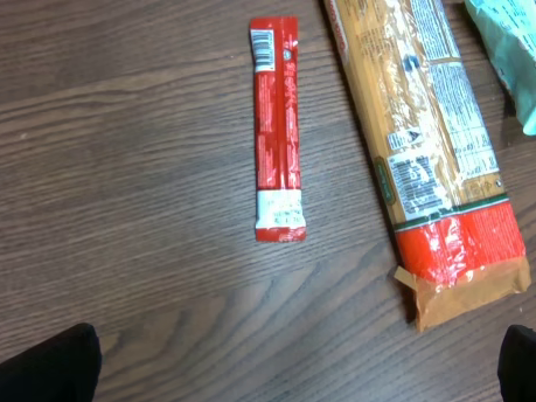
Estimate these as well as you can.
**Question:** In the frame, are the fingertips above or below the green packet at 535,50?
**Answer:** below

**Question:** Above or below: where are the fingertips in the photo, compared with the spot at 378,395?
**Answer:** above

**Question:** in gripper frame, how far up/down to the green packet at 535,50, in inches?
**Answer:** up: 2.2 inches

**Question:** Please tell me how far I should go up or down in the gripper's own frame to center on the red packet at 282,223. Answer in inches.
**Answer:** down: 1.8 inches

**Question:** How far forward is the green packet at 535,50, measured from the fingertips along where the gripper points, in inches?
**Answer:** 8.7 inches

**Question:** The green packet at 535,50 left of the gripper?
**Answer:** no

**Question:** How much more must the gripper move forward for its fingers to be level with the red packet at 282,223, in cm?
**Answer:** 15.1 centimetres

